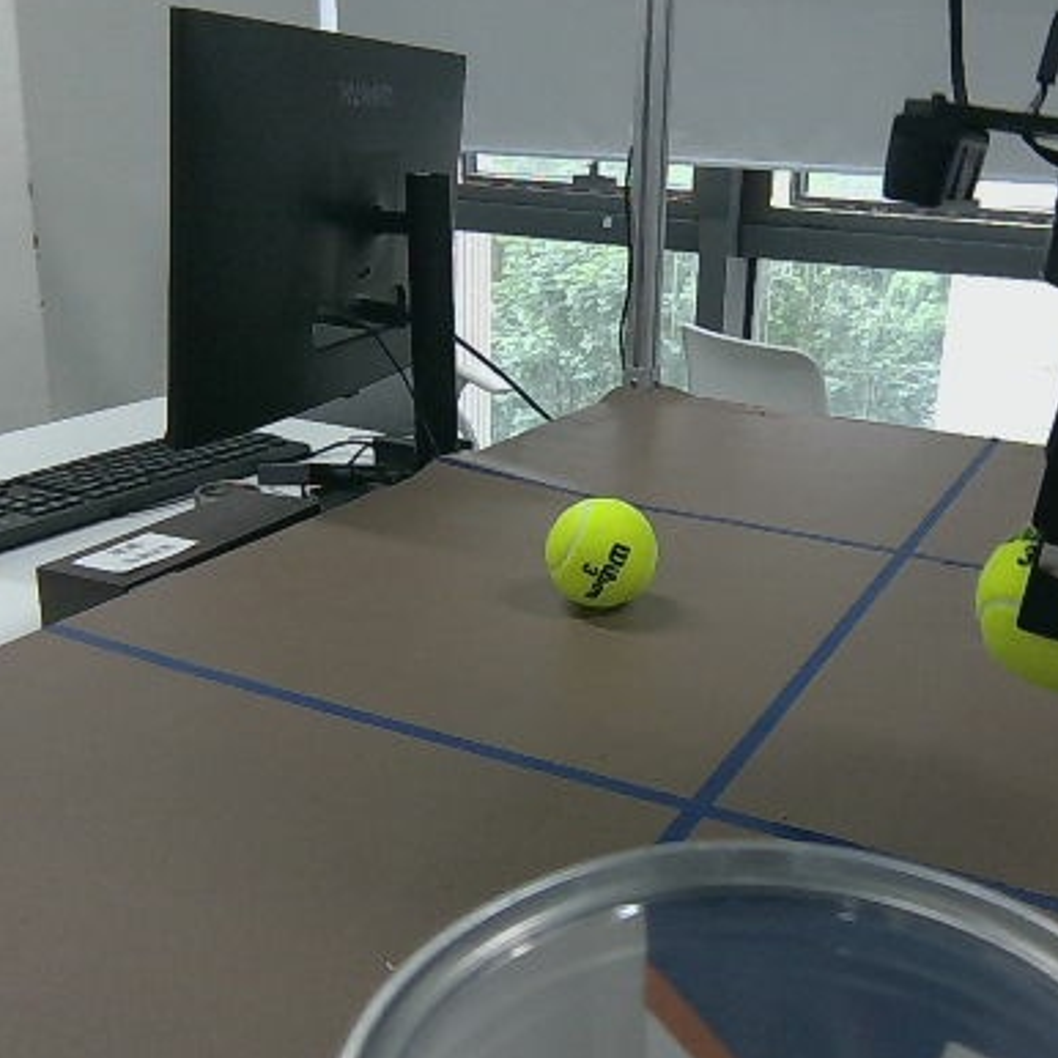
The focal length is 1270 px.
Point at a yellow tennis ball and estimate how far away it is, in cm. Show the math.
Location: (604, 552)
Opposite edges: (546, 552), (656, 552)
Size in pixels = 656 - 546 = 110 px
Actual size ~ 6.6 cm
Distance = focal length * actual size / size in pixels = 1270 * 6.6 / 110 = 76.2 cm
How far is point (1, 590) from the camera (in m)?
1.014
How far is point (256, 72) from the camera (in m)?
0.953
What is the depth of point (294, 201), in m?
1.036
